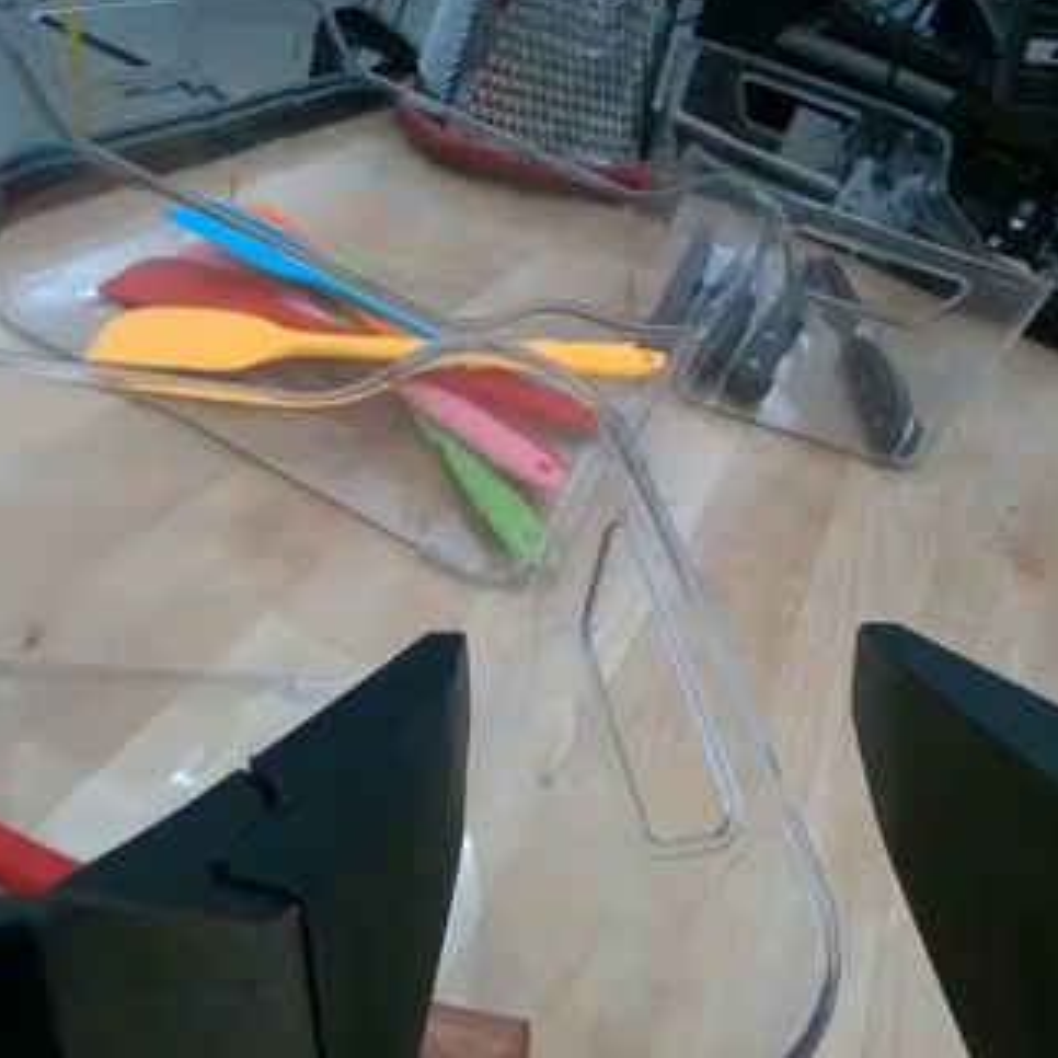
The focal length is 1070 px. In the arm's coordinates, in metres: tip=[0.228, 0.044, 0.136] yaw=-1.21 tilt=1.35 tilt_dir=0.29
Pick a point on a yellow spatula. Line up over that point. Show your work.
Yellow spatula: pixel (162, 336)
Spot straight below the gripper: below the picture
Gap right in the picture ≈ -0.116 m
Gap up in the picture ≈ 0.263 m
Picture right, in the arm's axes = (cos(yaw), sin(yaw)) = (cos(-1.21), sin(-1.21)) = (0.353, -0.936)
Picture up, in the arm's axes = (-sin(yaw), cos(yaw)) = (0.936, 0.353)
Move = gap right * picture right + gap up * picture up = -0.116 * (0.353, -0.936) + 0.263 * (0.936, 0.353) = (0.205, 0.201) m
New position = tip + move = (0.228, 0.044) + (0.205, 0.201) = (0.433, 0.245) m
Length of the move = sqrt(0.205^2 + 0.201^2) = 0.287 m
Already lined up (within 0.02 m)? 0.287 >= 0.02, so no
